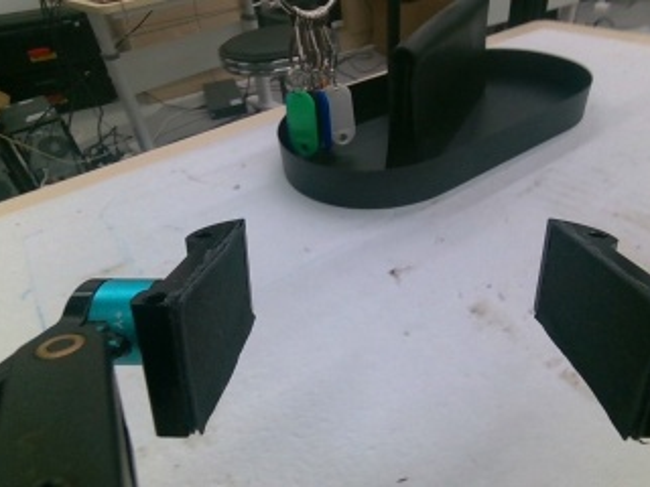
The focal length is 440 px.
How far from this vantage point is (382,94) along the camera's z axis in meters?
0.418

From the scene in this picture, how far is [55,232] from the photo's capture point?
32.6 cm

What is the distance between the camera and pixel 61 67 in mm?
2306

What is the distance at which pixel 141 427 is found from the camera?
0.193 meters

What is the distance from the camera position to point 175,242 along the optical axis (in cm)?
29.7

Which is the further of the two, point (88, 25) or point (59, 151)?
point (88, 25)

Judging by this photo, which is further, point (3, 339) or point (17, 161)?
point (17, 161)

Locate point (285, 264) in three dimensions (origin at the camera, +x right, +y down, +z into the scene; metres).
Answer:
(-0.023, 0.013, 0.265)

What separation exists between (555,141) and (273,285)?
25.6cm

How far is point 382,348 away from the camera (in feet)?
0.681

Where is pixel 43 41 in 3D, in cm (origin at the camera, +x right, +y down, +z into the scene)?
(-135.7, -97.9, 222.0)

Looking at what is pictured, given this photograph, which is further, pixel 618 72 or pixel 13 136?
pixel 13 136

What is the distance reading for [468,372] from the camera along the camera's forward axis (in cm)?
19.1

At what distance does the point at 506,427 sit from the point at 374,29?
9.411ft

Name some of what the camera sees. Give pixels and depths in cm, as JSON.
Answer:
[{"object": "tray", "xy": [535, 96], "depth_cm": 41.6}]

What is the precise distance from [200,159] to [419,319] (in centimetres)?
25.5

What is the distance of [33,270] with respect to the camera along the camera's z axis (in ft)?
0.964

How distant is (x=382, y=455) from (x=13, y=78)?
9.055ft
